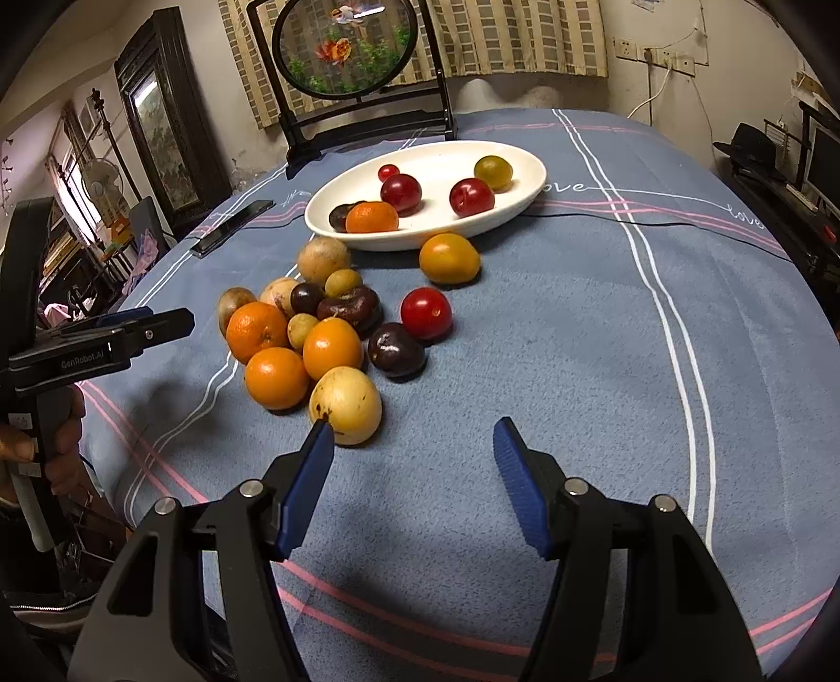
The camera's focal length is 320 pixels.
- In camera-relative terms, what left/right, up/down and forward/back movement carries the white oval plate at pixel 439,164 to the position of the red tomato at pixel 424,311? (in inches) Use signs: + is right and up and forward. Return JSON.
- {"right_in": -1.0, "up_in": -8.5, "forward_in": -7.9}
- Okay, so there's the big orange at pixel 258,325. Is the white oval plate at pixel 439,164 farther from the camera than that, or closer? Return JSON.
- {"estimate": "farther"}
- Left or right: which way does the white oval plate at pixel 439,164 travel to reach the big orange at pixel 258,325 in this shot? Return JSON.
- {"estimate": "left"}
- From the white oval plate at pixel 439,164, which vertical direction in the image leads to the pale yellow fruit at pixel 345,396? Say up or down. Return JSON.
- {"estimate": "down"}
